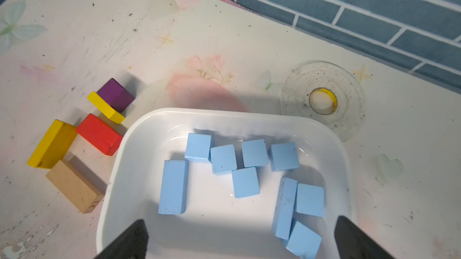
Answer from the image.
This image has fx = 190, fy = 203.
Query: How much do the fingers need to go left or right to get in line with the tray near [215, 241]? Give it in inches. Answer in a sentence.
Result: I need to move sideways to line up with the tray near [215, 241], and the move is 1.0 inches left.
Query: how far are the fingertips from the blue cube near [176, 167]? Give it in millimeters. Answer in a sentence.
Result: Measured from the fingertips, the blue cube near [176, 167] is 169 millimeters away.
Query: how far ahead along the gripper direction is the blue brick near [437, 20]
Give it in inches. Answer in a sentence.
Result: Ignoring sideways offset, the blue brick near [437, 20] is ahead of the fingertips along the tool axis by 8.6 inches.
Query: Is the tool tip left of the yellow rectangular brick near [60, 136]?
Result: no
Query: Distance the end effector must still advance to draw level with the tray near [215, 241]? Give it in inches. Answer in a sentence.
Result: Along the tool axis, the tray near [215, 241] sits beyond the tool tip by 3.2 inches.
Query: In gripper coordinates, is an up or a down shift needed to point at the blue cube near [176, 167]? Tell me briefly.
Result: It's down.
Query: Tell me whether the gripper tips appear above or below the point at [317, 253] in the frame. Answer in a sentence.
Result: In the frame, the gripper tips are above the point at [317, 253].
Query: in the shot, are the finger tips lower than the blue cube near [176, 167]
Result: Yes.
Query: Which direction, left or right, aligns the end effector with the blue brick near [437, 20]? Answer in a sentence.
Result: The blue brick near [437, 20] is positioned to the gripper's right.
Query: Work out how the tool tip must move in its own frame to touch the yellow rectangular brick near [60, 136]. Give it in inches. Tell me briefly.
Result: You'd move 9.4 inches left, 1.8 inches down and 6.0 inches forward.
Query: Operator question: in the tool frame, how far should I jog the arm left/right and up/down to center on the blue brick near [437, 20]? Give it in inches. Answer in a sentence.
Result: It's 10.4 inches right and 3.3 inches up in the gripper's frame.
